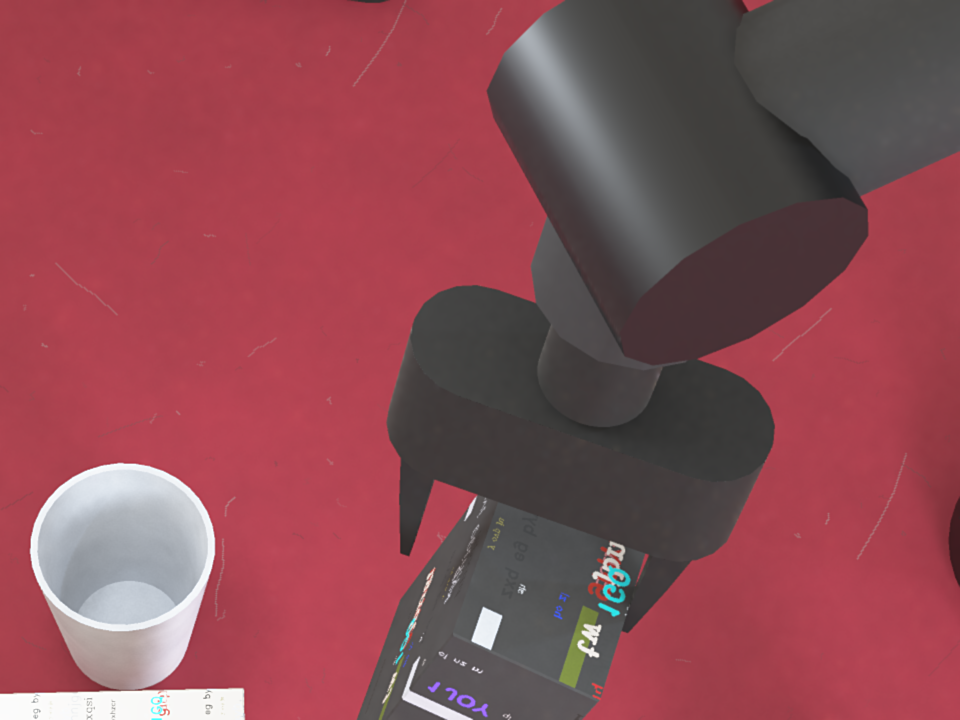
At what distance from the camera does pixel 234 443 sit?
157.9 cm

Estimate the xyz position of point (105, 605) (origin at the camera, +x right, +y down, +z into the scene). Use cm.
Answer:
(-18.2, 12.0, 152.9)

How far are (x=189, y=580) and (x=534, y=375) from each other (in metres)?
0.406

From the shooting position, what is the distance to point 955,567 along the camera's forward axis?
156.8 centimetres

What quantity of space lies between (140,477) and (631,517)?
14.67 inches

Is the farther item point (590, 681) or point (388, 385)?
point (388, 385)

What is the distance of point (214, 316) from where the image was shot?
1.612 m

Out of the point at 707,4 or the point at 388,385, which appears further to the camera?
the point at 388,385

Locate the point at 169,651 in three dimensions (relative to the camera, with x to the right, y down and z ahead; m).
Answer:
(-0.146, 0.137, 1.476)

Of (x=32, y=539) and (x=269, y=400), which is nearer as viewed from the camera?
(x=32, y=539)

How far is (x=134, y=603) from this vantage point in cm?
153.1

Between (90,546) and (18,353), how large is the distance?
14.1 cm

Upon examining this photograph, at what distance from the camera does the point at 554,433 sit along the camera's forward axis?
1.125m

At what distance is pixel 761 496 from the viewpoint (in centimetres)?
158.8

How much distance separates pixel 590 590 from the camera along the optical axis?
48.66 inches

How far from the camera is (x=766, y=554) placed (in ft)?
5.161

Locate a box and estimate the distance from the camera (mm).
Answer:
(505,623), 1215 mm

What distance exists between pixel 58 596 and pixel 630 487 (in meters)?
0.433
